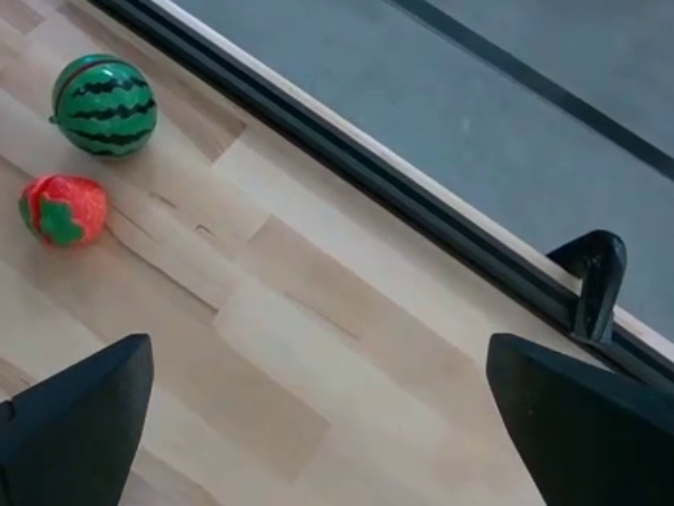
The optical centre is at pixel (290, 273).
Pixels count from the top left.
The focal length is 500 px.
Input: Please determine the vector pointing from the gripper's fingertips to the striped melon, with components in cm along the camera axes (x right, y down, z forward).
Output: (-12.0, -11.6, 18.6)
